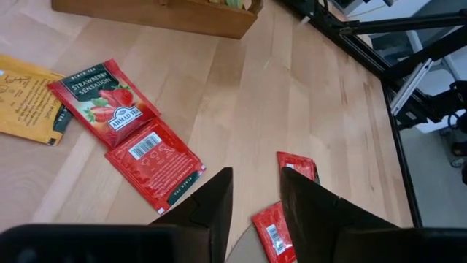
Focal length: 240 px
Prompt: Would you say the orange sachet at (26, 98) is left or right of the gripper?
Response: left

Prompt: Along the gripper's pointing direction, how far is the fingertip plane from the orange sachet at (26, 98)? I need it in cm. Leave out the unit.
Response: 8.9

